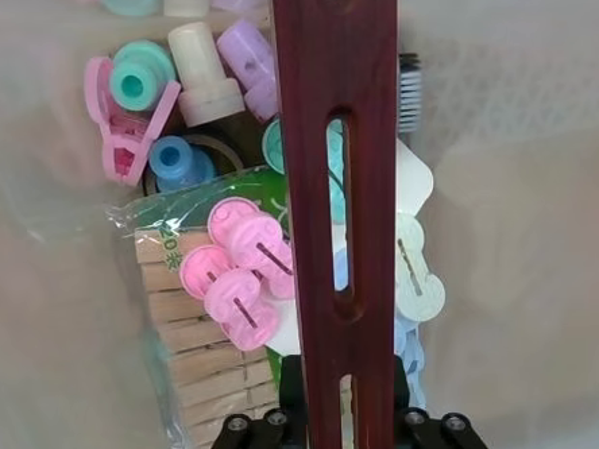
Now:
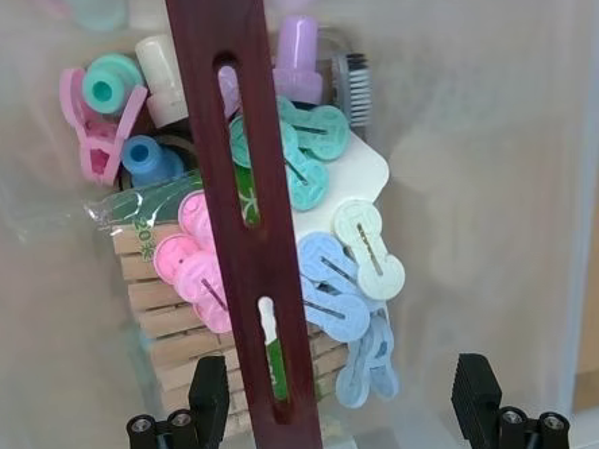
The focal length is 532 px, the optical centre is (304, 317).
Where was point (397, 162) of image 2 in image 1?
[441, 172]
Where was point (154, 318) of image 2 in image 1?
[175, 331]
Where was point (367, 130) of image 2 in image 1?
[413, 136]
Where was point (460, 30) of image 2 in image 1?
[522, 32]
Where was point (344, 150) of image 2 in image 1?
hidden
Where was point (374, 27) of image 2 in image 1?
[430, 25]
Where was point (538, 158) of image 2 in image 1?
[589, 173]
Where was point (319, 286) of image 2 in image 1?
hidden
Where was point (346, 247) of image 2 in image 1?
hidden
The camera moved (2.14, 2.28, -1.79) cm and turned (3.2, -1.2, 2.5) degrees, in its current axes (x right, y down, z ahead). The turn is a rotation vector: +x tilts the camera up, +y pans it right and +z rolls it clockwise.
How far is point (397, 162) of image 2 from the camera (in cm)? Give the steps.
In image 1: (441, 172)
Lens distortion: small
Corrected for the turn = (441, 172) rotated by (-3.2, 1.2, -2.5) degrees = (445, 197)
Parallax in x = 445 - 397 = 48 px
Pixels from centre = 445 - 304 = 141 px
Depth = (focal length × move right - pixels from centre × move ahead) / parallax = (532 × 2.14 - 141 × (-1.79)) / 48 = (1138.48 - (-252.39)) / 48 = 1390.87 / 48 = 29.0 cm
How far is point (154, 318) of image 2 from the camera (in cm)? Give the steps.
In image 1: (175, 331)
Lens distortion: small
Corrected for the turn = (175, 331) rotated by (-3.2, 1.2, -2.5) degrees = (188, 366)
Parallax in y = 366 - 318 = 48 px
Pixels from centre = 366 - 317 = 49 px
Depth = (focal length × move down - pixels from centre × move ahead) / parallax = (532 × 2.28 - 49 × (-1.79)) / 48 = (1212.96 - (-87.71)) / 48 = 1300.67 / 48 = 27.1 cm
